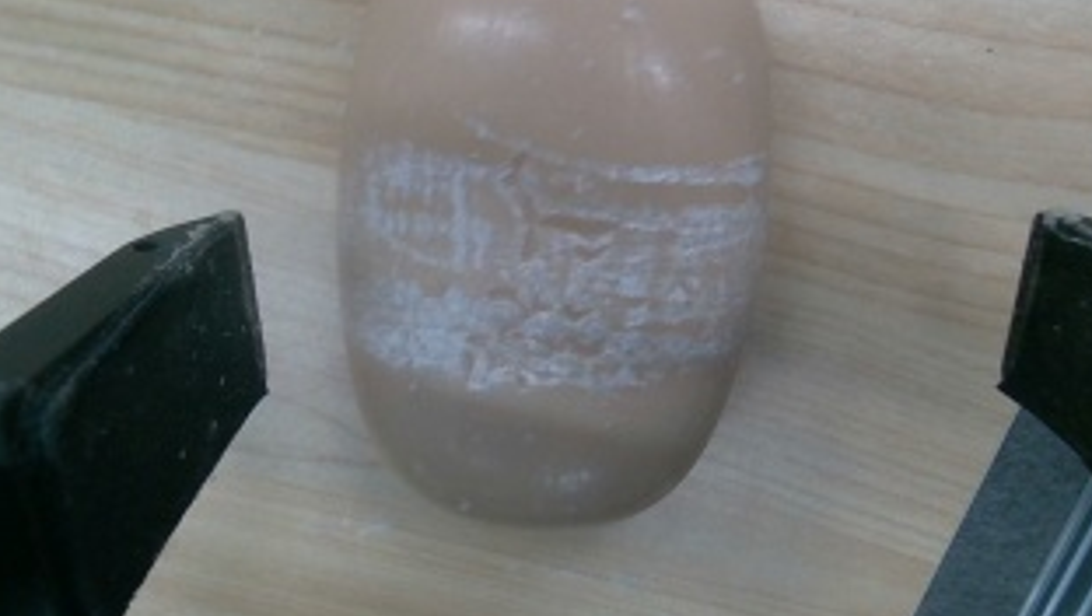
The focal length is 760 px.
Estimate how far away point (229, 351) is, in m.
0.084
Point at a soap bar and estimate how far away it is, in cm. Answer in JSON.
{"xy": [551, 166], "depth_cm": 8.0}
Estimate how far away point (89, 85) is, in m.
0.116
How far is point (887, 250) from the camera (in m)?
0.121
